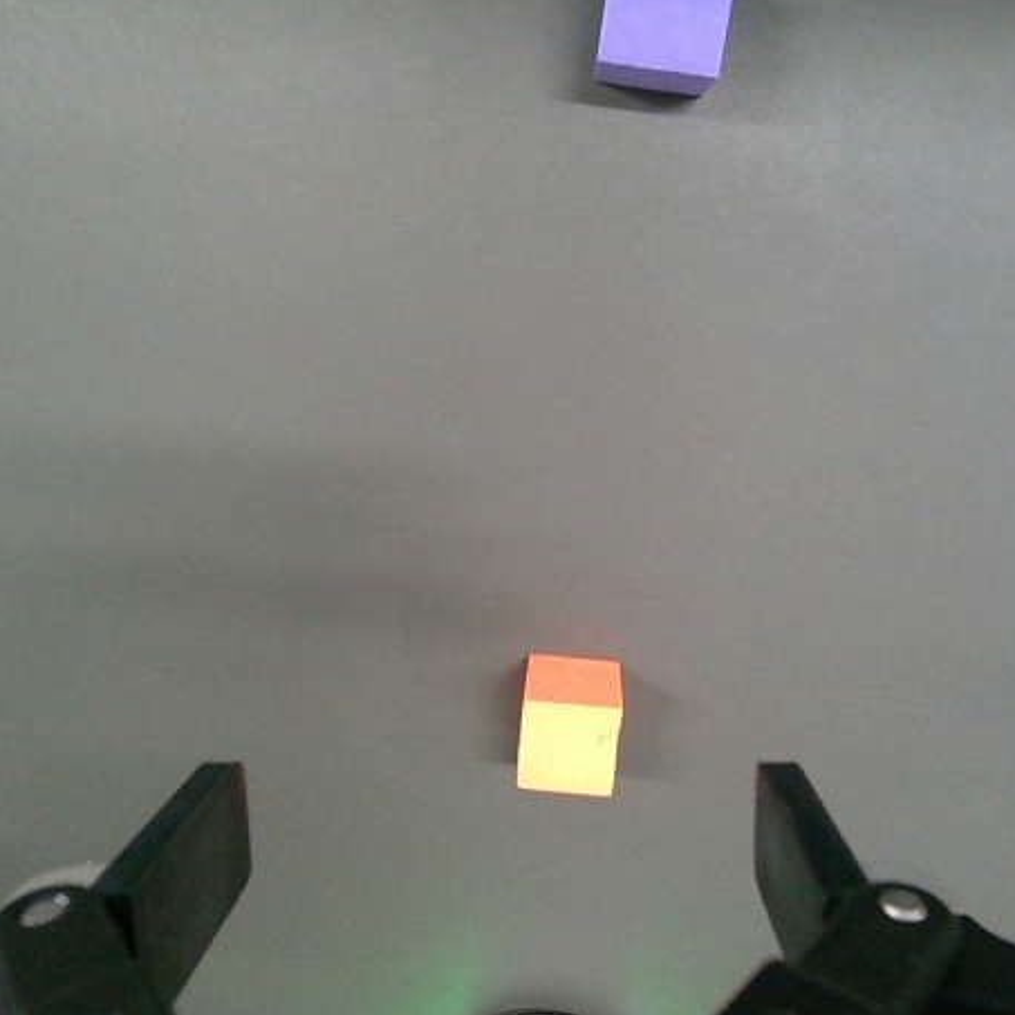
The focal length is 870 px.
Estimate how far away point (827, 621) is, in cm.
56.0
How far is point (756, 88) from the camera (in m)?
0.478
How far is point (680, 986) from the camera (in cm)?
64.3
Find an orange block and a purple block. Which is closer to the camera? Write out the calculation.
Orange block: pixel (572, 727), depth ~ 52.7 cm
Purple block: pixel (666, 21), depth ~ 41.9 cm
Comparison: 41.9 < 52.7
Closer to the camera: purple block
